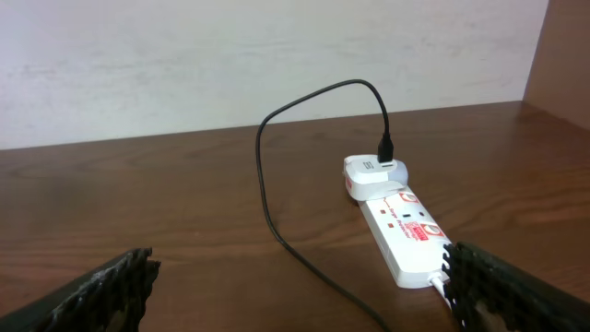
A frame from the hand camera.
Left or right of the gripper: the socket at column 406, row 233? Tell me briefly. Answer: My answer: right.
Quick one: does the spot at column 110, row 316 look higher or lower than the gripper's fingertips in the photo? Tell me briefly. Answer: The spot at column 110, row 316 is lower in the photo.
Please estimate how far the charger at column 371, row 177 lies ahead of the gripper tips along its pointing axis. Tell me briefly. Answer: About 23.0 cm, forward only.
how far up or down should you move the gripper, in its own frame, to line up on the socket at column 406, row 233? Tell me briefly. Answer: It's 11.3 cm down in the gripper's frame.
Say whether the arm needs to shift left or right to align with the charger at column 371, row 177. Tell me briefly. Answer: Right.
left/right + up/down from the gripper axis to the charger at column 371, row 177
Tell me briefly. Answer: It's 8.7 cm to the right and 8.2 cm down.
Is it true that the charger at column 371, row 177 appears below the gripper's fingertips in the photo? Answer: No.
